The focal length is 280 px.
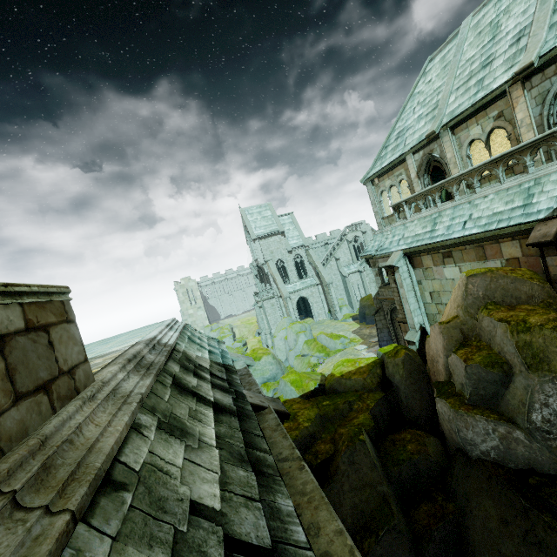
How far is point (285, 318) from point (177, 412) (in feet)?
119

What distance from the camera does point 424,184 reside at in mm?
16578

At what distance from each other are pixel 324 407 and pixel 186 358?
25.0ft

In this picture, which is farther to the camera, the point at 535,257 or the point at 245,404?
the point at 535,257

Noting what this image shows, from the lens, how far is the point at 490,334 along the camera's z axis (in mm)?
8414

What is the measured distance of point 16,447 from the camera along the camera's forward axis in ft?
5.08

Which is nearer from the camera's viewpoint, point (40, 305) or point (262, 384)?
point (40, 305)

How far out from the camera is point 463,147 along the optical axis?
13.9m

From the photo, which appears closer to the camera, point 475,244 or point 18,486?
point 18,486

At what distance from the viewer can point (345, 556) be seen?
7.34ft

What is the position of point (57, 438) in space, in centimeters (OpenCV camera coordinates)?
(-139, 100, 175)

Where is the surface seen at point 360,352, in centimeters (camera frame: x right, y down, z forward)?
(754, 682, 2552)

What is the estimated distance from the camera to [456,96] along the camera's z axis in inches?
560

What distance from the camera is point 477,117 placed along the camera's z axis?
13.0m

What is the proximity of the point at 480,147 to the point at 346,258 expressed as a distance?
86.8 ft

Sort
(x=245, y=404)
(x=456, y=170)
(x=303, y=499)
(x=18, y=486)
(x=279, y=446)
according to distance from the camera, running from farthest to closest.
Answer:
(x=456, y=170) > (x=245, y=404) > (x=279, y=446) > (x=303, y=499) > (x=18, y=486)

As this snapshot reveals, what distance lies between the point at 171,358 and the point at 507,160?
13.0m

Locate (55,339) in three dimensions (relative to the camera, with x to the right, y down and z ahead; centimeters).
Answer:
(-181, 50, 226)

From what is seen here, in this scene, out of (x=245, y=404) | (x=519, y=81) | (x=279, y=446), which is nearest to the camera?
(x=279, y=446)

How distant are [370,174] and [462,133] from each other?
291 inches

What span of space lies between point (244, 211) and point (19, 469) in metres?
45.6

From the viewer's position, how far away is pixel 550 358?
22.2 feet

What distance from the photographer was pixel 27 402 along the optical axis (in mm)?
1759
